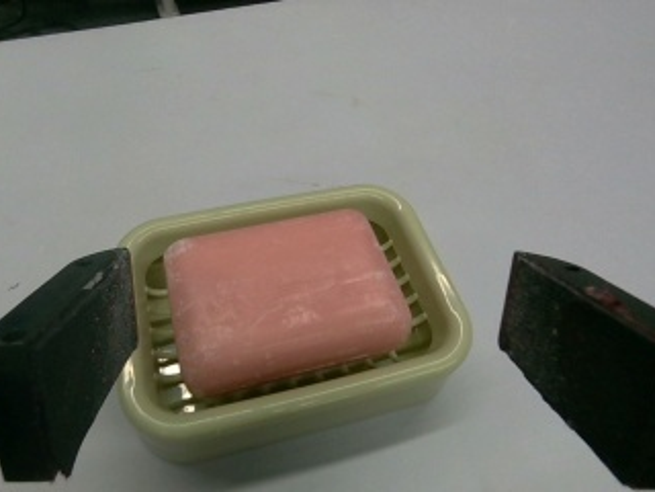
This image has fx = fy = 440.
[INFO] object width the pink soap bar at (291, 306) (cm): 5.1
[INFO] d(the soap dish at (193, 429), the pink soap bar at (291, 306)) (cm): 4.8
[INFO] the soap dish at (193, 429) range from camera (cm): 13.3
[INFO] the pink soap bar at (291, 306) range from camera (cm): 14.2
